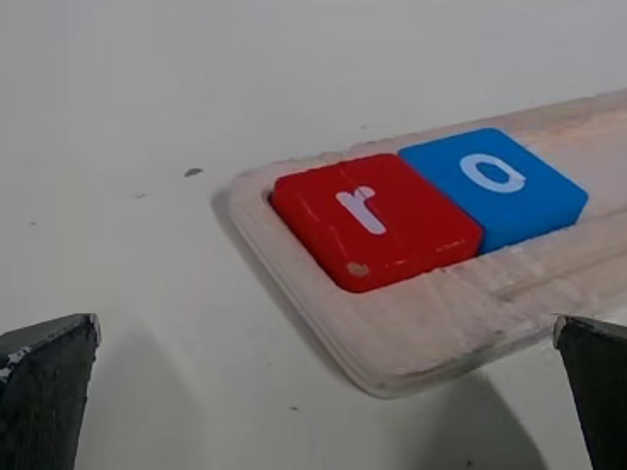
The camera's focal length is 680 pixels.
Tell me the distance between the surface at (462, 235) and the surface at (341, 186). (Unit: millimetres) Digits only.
26
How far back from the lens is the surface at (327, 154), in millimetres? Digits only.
164
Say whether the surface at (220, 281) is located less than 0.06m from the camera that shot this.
Nope
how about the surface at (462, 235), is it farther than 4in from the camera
Yep
